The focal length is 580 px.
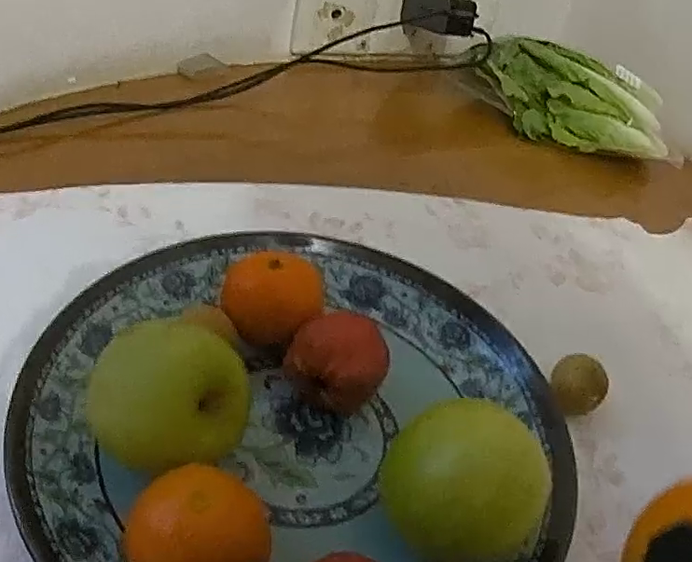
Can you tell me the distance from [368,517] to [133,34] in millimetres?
423

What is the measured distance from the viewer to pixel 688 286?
0.320m

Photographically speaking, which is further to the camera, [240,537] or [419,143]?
[419,143]

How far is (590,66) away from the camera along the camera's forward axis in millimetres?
500

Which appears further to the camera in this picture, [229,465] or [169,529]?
[229,465]

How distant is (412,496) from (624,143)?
17.90 inches

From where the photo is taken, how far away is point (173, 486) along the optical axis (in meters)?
0.117

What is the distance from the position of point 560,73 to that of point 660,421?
37.9 centimetres

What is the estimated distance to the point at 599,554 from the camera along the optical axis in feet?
0.530

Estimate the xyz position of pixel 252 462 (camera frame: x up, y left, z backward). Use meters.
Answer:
(-0.053, 0.028, -0.161)

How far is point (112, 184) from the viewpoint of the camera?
30.3cm

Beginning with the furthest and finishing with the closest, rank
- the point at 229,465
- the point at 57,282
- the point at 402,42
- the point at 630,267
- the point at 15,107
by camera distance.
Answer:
1. the point at 402,42
2. the point at 15,107
3. the point at 630,267
4. the point at 57,282
5. the point at 229,465

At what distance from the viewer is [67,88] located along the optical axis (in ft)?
1.334

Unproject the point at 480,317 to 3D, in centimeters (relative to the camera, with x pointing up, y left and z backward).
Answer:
(-1.3, -5.1, -21.5)

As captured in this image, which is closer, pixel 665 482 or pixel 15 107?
pixel 665 482

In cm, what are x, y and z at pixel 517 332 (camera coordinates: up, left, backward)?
(-2.0, -7.5, -24.3)

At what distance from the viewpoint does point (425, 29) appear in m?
0.535

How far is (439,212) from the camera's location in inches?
12.52

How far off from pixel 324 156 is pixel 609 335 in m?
0.203

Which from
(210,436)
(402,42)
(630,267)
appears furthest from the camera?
(402,42)

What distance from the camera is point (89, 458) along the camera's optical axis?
0.148 meters

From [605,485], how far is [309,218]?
186 mm

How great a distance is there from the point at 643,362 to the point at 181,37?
0.421m
